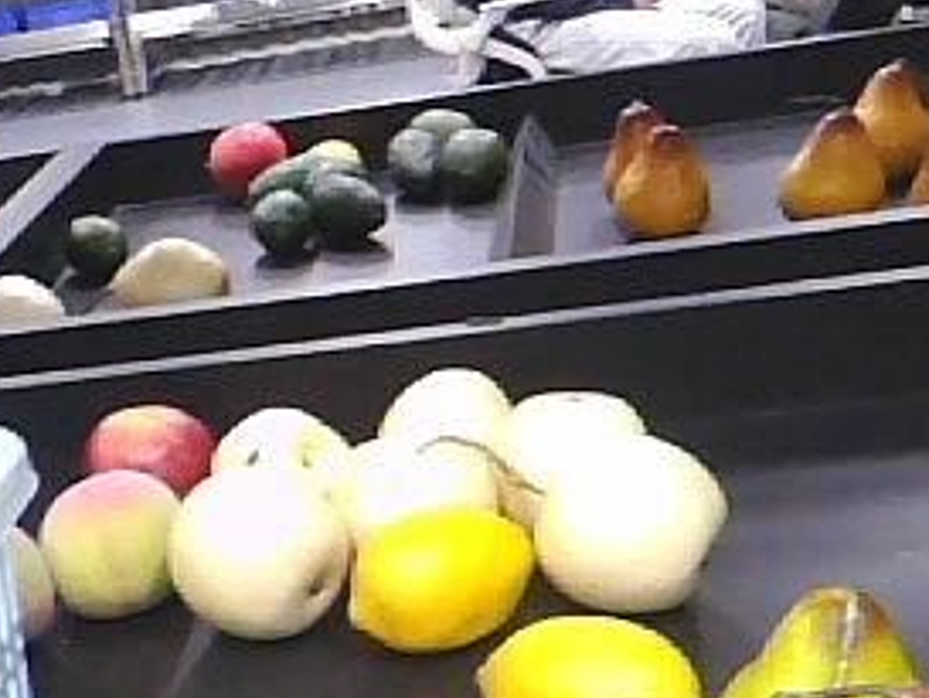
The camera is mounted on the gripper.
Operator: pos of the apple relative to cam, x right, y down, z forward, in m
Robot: (0.017, 0.031, 0.770)
